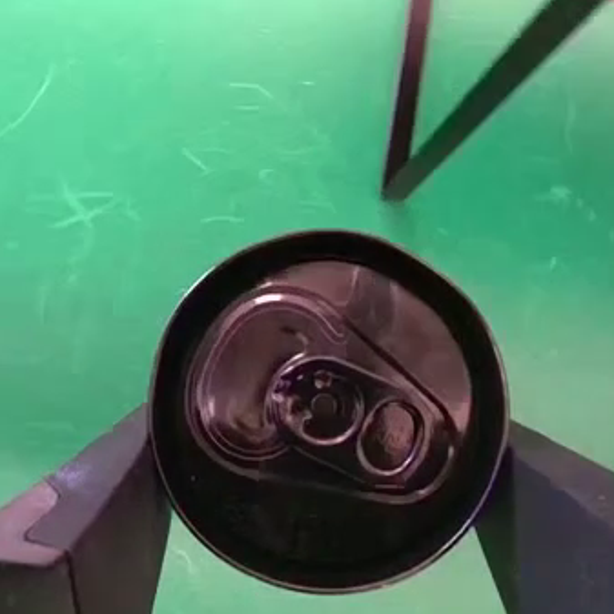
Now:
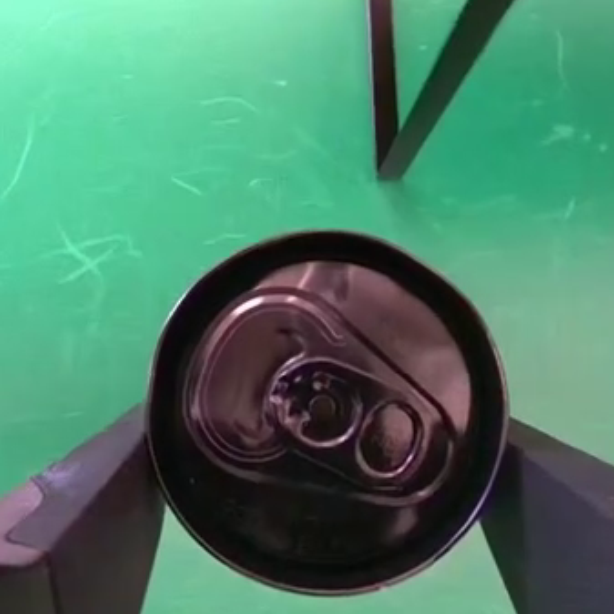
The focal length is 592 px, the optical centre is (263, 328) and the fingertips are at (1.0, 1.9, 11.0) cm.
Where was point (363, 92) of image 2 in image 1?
[386, 107]
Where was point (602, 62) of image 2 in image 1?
[605, 137]
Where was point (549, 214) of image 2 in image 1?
[533, 265]
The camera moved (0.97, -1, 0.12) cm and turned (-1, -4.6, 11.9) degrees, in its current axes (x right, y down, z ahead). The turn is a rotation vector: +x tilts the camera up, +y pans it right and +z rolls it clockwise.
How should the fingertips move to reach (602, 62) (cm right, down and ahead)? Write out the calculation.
In image 1: (605, 137)
Lens distortion: small
Without the rotation = (605, 137) rotated by (1, 4.6, -11.9) degrees = (622, 40)
Disparity in y = 40 - 62 = -22 px
Pixels from centre = 40 - 328 = -288 px
Depth = (focal length * move down - pixels from centre * move ahead) / disparity = (592 * (-1) - (-288) * 0.12) / (-22) = (-592 - (-34.56)) / (-22) = -557.44 / (-22) = 25.3 cm
Right of the camera ≈ 14.7 cm
Down from the camera ≈ -11.5 cm
From the fingertips = (right, down, depth) - fingertips = (14.7, -11.5, 25.3) - (1.0, 1.9, 11.0) = (13.7, -13.4, 14.3) cm
Between the fingers? no
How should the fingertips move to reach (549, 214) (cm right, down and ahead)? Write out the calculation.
In image 1: (533, 265)
Lens distortion: small
Without the rotation = (533, 265) rotated by (1, 4.6, -11.9) degrees = (572, 190)
Disparity in y = 190 - 214 = -24 px
Pixels from centre = 190 - 328 = -138 px
Depth = (focal length * move down - pixels from centre * move ahead) / disparity = (592 * (-1) - (-138) * 0.12) / (-24) = (-592 - (-16.56)) / (-24) = -575.44 / (-24) = 24.0 cm
Right of the camera = (x - centre x) * depth / focal length = (549 - 263) * 24.0 / 592 = 11.6 cm
Down from the camera = (y - centre y) * depth / focal length = (214 - 328) * 24.0 / 592 = -4.6 cm
From the fingertips = (right, down, depth) - fingertips = (11.6, -4.6, 24.0) - (1.0, 1.9, 11.0) = (10.6, -6.5, 13.0) cm
Between the fingers? no
